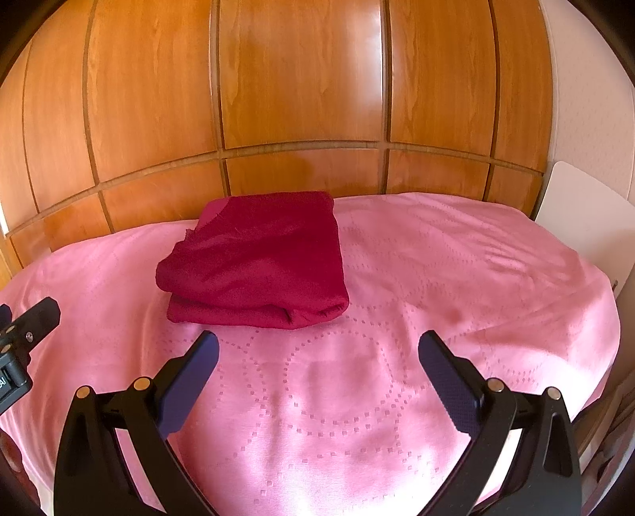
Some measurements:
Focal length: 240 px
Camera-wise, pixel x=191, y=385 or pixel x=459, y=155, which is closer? Pixel x=191, y=385 is the nearer one.
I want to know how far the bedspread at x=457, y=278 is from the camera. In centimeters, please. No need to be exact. Depth: 33 centimeters.
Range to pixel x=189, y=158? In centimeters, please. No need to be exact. 49 centimeters.
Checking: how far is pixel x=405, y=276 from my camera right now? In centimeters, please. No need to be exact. It's roughly 34 centimeters from the lens.
